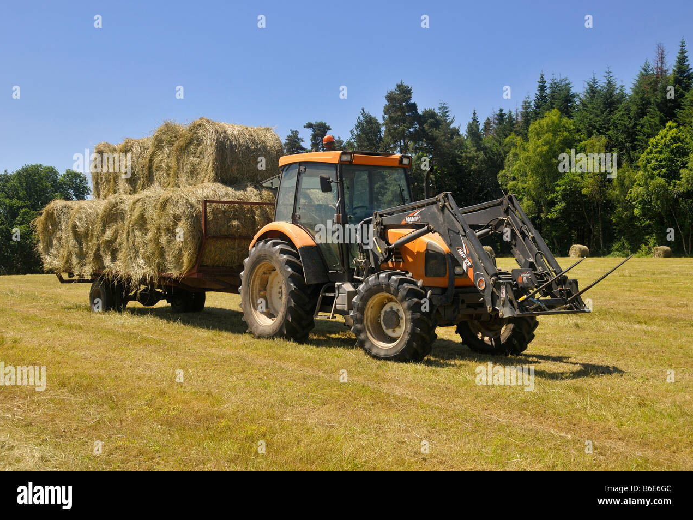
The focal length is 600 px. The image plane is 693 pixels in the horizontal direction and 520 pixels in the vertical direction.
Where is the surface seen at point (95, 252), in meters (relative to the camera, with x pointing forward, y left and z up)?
(11.57, 4.87, 0.14)

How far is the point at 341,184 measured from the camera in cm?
847

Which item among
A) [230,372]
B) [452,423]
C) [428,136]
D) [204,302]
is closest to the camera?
[452,423]

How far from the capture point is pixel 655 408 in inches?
206

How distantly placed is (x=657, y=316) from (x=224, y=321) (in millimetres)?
8230

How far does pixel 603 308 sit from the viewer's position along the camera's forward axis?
41.0 ft

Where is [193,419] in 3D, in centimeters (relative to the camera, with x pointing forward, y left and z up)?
(485, 124, -130)

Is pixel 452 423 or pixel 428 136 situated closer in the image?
pixel 452 423

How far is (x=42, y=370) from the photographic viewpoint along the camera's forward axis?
20.8ft

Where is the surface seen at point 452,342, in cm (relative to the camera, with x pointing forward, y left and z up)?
(908, -161, -126)

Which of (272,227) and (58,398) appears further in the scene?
(272,227)

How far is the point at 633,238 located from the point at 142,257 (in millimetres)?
41163

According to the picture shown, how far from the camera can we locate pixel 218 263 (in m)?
10.00

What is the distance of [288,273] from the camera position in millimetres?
8512

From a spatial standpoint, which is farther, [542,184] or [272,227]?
[542,184]

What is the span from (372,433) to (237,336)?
4.97 metres

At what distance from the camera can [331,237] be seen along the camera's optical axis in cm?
862

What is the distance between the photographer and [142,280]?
11.0 metres

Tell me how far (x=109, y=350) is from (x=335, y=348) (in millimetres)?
2979

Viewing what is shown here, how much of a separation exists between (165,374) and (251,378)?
3.17 ft

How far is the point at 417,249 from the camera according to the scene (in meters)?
7.80

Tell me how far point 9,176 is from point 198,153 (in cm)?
5200

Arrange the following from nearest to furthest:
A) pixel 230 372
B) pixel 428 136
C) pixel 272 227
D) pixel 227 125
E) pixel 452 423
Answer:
1. pixel 452 423
2. pixel 230 372
3. pixel 272 227
4. pixel 227 125
5. pixel 428 136
